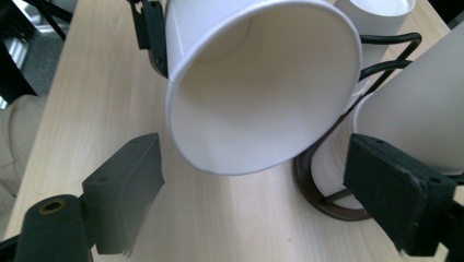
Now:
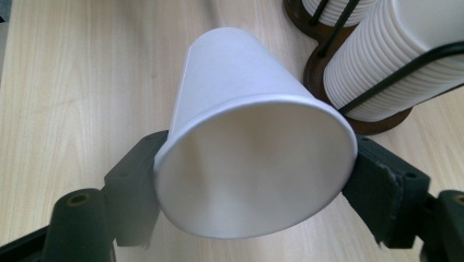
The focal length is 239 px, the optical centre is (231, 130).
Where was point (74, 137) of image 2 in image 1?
hidden
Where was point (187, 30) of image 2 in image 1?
hidden
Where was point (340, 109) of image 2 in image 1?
[326, 197]
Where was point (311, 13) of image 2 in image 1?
hidden
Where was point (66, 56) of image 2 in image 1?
[86, 138]
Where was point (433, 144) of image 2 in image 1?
hidden
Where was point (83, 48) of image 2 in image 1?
[102, 132]
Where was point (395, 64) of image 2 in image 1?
hidden
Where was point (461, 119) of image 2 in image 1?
hidden
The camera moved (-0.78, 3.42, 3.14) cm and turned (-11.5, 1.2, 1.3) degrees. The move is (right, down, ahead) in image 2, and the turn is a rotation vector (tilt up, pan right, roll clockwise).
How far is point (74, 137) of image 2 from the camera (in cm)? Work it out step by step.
In image 1: hidden, so can't triangulate
Depth ≈ 21.9 cm
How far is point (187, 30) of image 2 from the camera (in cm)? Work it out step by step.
In image 1: hidden, so can't triangulate
Depth ≈ 25.4 cm
